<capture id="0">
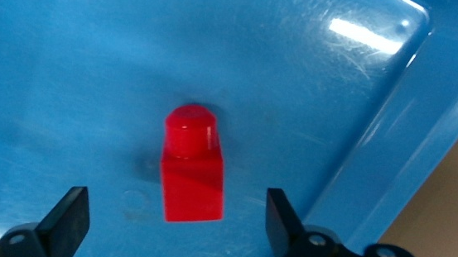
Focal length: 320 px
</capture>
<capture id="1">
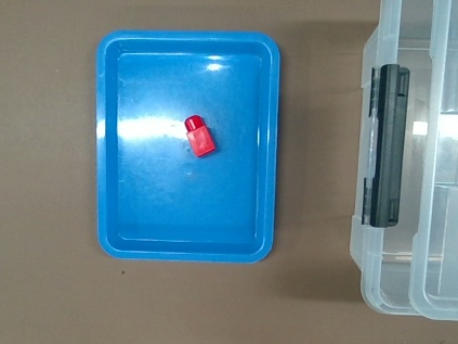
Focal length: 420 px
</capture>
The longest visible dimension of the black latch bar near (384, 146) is 17.7cm.
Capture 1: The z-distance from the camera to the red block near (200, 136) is 60.4cm.
